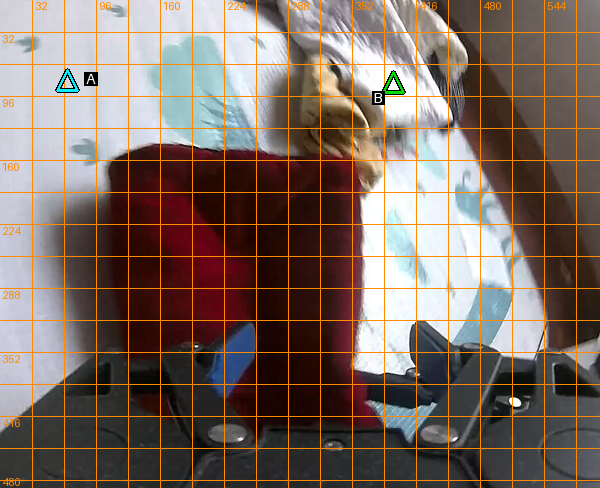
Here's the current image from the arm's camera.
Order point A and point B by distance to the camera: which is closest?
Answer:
The closer one is point A.
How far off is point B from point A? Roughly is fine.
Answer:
Looks like 40 cm.
